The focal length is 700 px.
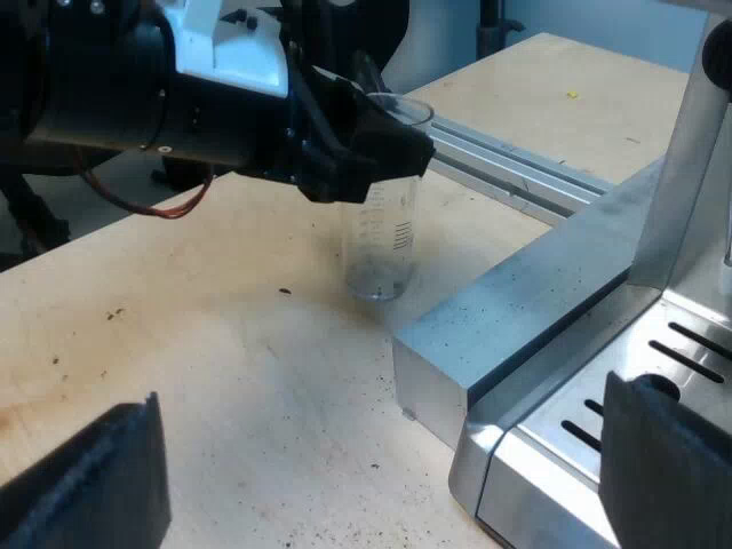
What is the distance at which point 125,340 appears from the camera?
42.2 cm

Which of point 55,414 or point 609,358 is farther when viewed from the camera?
point 55,414

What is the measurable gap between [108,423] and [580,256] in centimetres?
31.5

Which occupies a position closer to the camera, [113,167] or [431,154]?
[431,154]

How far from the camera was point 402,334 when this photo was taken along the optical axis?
33.4 cm

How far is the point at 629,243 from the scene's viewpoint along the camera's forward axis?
374mm

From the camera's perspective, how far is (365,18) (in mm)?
1077

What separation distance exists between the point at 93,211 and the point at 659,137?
1.503 meters

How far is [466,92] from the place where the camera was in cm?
65.2

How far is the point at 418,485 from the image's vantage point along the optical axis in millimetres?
326

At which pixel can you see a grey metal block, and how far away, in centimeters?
[515, 309], 34.1 centimeters

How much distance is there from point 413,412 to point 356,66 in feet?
1.155

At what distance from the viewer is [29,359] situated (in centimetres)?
41.5

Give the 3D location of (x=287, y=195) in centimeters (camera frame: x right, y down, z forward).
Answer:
(-6.8, -7.1, 53.6)

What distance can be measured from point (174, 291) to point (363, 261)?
133mm

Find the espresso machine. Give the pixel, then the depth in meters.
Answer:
[675,207], 0.310 meters

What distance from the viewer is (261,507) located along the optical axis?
324 mm

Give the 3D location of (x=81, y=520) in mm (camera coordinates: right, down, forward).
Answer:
(-32, 25, 76)

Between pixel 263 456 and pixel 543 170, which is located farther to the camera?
pixel 543 170
